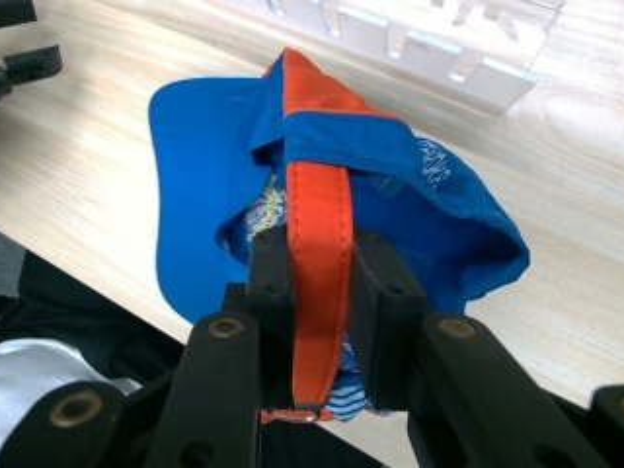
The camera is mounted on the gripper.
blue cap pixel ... (197, 166)
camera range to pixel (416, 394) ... 7.6 cm.
